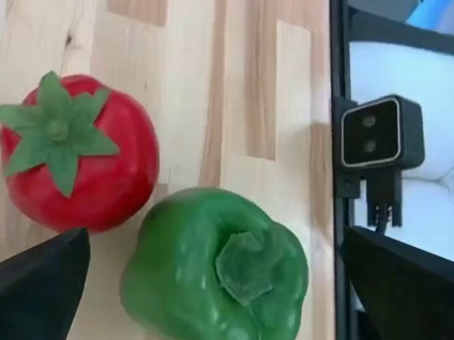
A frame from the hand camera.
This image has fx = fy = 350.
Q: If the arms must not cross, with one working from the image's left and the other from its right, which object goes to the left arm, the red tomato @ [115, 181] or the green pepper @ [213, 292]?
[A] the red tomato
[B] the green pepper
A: [A]
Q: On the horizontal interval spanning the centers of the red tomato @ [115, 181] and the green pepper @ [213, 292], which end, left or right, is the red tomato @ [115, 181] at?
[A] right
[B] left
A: [B]
